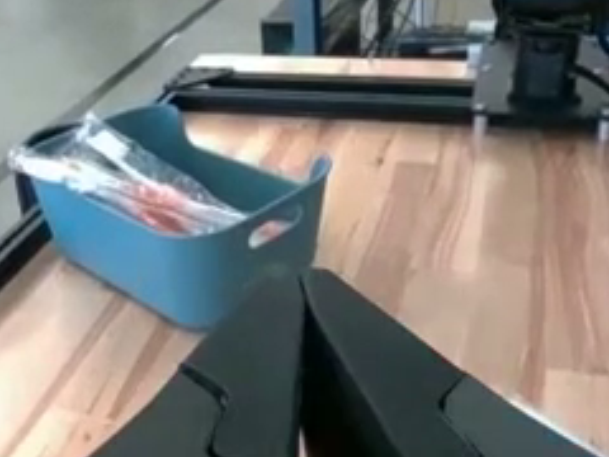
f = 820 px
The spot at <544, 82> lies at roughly 0.765 meters from the camera.
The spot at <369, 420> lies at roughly 0.072 meters from the camera.
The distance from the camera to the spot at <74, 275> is 0.585 meters.
